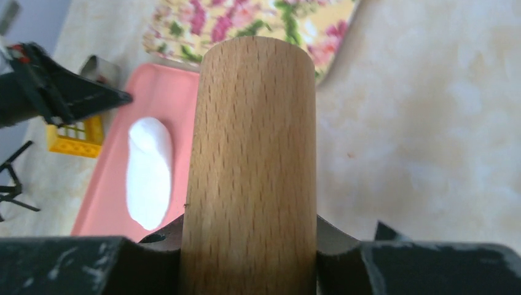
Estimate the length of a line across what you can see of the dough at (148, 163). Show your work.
Actual size: about 13.1 cm
Opposite edges: (147, 230), (150, 117)
Size in pixels = sqrt((150 - 147)^2 + (230 - 117)^2) = 113 px
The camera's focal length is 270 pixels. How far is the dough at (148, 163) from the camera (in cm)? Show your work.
Depth = focal length * actual size / size in pixels = 270 * 13.1 / 113 = 31.3 cm
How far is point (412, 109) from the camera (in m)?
0.186
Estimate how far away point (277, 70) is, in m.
0.072
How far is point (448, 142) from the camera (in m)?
0.171
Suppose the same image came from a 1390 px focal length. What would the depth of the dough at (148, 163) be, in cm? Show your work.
Depth = focal length * actual size / size in pixels = 1390 * 13.1 / 113 = 161.1 cm
